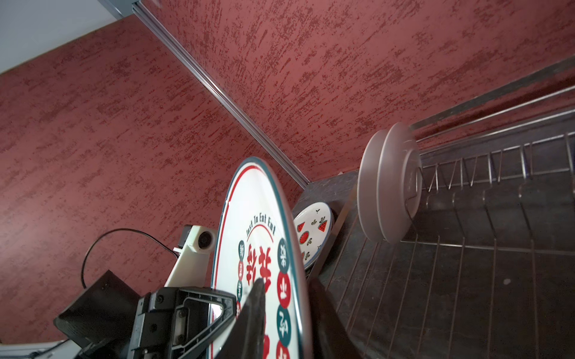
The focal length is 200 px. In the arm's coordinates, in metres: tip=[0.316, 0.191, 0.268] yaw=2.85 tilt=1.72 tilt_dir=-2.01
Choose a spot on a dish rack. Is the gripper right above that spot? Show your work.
Dish rack: pixel (470, 290)
Spot straight below the gripper: (289, 294)
Error right in the image ≈ 0.080 m
Error up in the image ≈ 0.130 m
Image right, in the arm's axes = (cos(yaw), sin(yaw)) = (cos(2.85), sin(2.85)) = (-0.958, 0.287)
Image up, in the arm's axes = (-sin(yaw), cos(yaw)) = (-0.287, -0.958)
Move = error right * image right + error up * image up = 0.080 * (-0.958, 0.287) + 0.130 * (-0.287, -0.958) = (-0.114, -0.102) m
New position = tip + move = (0.316, 0.191) + (-0.114, -0.102) = (0.202, 0.089) m
Length of the move = sqrt((-0.114)^2 + (-0.102)^2) = 0.153 m
Lined up (within 0.02 m)? 0.153 >= 0.02, so no
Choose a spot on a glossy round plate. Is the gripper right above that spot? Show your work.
Glossy round plate: pixel (256, 246)
Spot straight below the gripper: (289, 294)
Error right in the image ≈ -0.027 m
Error up in the image ≈ 0.058 m
Image right, in the arm's axes = (cos(yaw), sin(yaw)) = (cos(2.85), sin(2.85)) = (-0.958, 0.287)
Image up, in the arm's axes = (-sin(yaw), cos(yaw)) = (-0.287, -0.958)
Move = error right * image right + error up * image up = -0.027 * (-0.958, 0.287) + 0.058 * (-0.287, -0.958) = (0.009, -0.063) m
New position = tip + move = (0.316, 0.191) + (0.009, -0.063) = (0.325, 0.128) m
Length of the move = sqrt(0.009^2 + (-0.063)^2) = 0.064 m
Lined up (within 0.02 m)? 0.064 >= 0.02, so no
